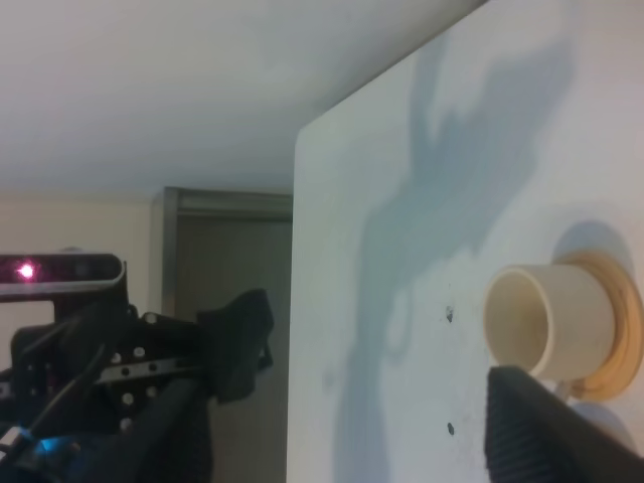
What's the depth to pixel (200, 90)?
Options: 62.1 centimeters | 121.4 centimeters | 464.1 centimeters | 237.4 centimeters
62.1 centimeters
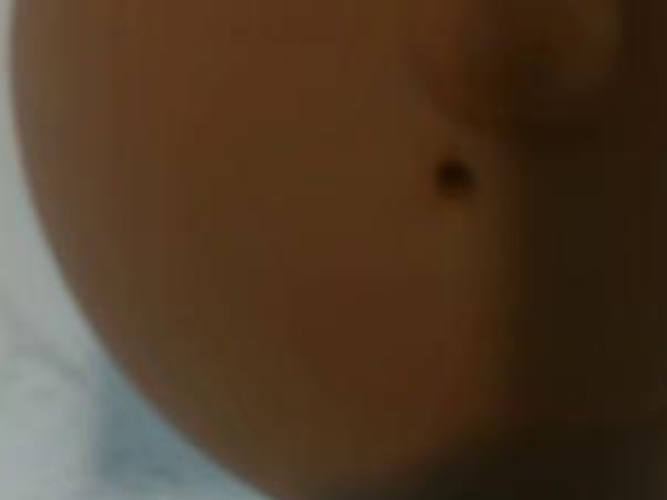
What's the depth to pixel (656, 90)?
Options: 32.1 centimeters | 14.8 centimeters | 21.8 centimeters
14.8 centimeters
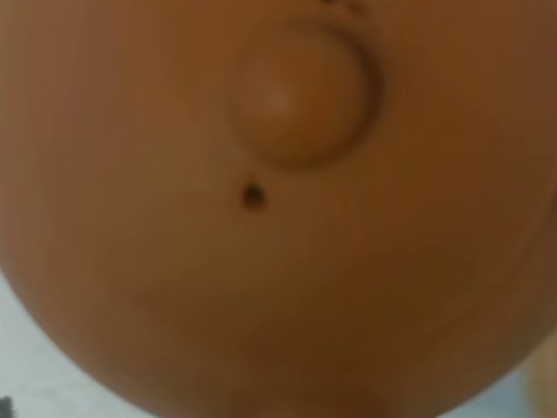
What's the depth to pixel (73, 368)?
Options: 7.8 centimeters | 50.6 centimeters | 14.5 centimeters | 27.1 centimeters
27.1 centimeters
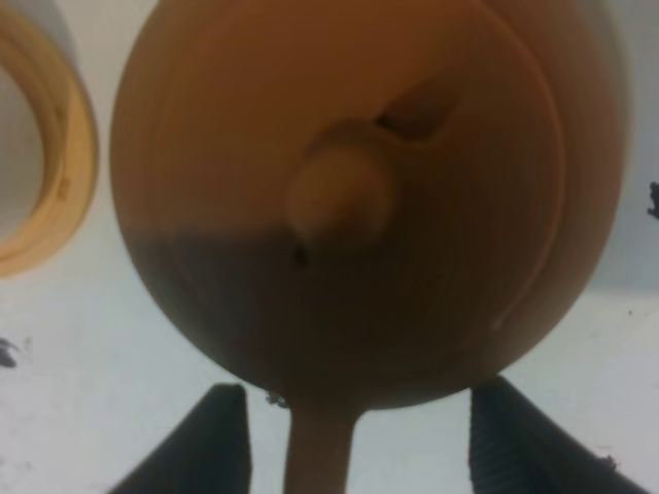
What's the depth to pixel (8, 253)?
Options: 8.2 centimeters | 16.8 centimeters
16.8 centimeters
